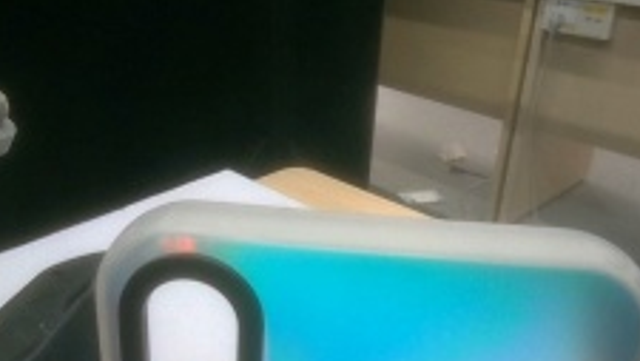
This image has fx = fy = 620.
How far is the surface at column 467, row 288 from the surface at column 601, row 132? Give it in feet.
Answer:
5.7
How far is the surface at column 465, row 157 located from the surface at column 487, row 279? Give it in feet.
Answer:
7.8
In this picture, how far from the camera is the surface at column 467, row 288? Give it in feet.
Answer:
0.2
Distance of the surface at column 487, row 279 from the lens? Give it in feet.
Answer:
0.2
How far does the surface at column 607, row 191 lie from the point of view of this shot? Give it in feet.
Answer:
7.1
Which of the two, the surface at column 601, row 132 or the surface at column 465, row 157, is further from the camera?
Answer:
surface at column 465, row 157
